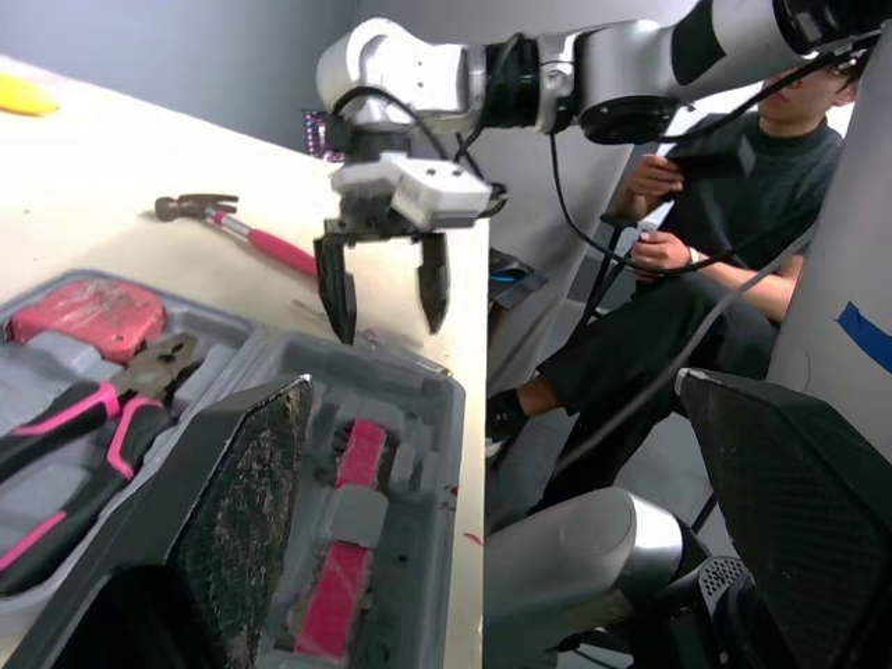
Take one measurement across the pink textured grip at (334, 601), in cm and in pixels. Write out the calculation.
Actual span ≈ 1.8 cm
Endpoints: (312, 594), (359, 609)
Span in pixels = √((359 − 312)² + (609 − 594)²) = 49 px
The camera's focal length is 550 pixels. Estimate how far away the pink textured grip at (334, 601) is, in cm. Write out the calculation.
Distance from the camera = focal length × actual span ÷ span in pixels = 550 × 1.8 ÷ 49 = 20.2 cm
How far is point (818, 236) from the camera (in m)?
0.253
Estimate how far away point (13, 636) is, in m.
0.170
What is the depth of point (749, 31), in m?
0.296
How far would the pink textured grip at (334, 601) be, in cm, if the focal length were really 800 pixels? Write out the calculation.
Distance from the camera = focal length × actual span ÷ span in pixels = 800 × 1.8 ÷ 49 = 29.4 cm
